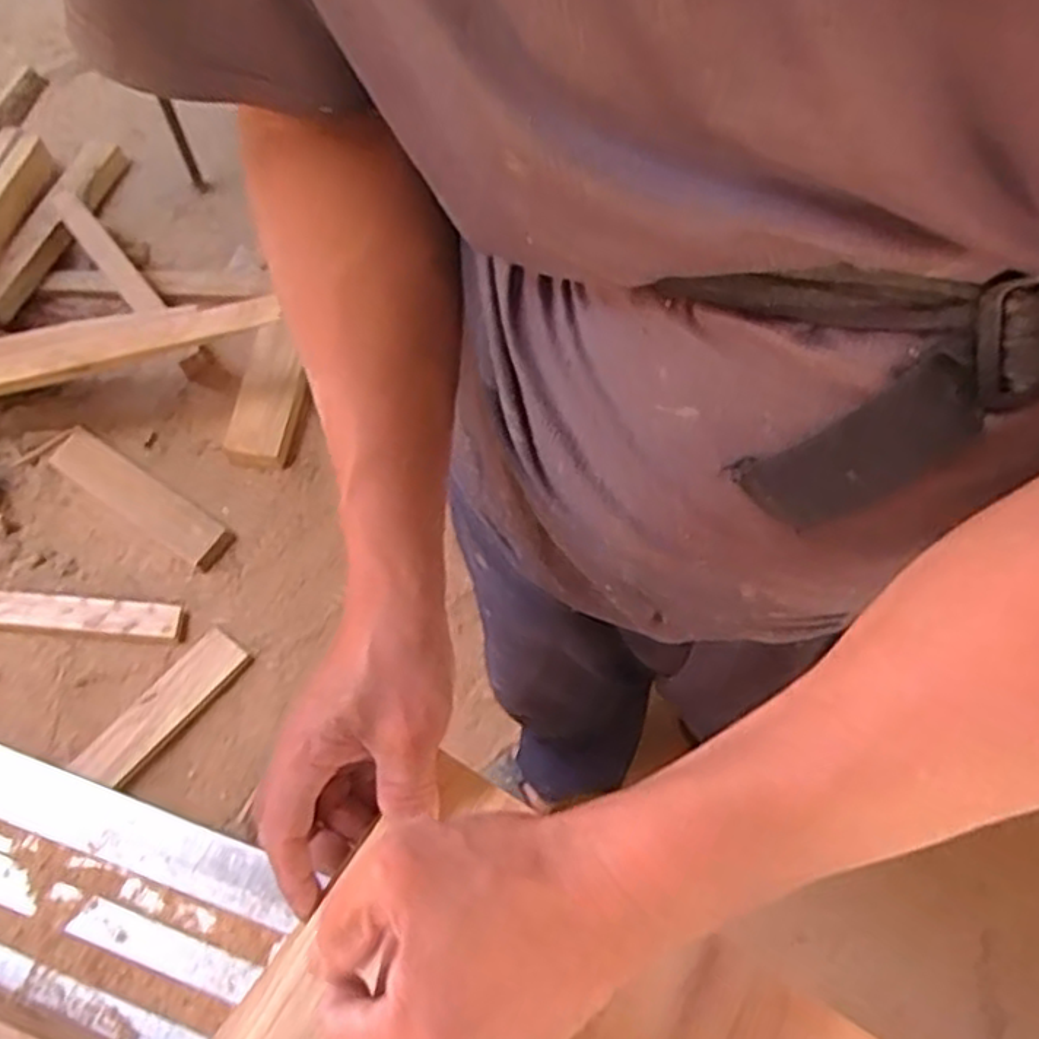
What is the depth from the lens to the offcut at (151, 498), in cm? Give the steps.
Opposite edges: (57, 444), (221, 557)
Real span across the line of sight ≈ 32.5 cm
Span in the image = sqrt((221 - 57)^2 + (557 - 444)^2) = 199 px
Focal length ≈ 910 px
Depth = focal length * real span / span in the image = 910 * 32.5 / 199 = 148.6 cm
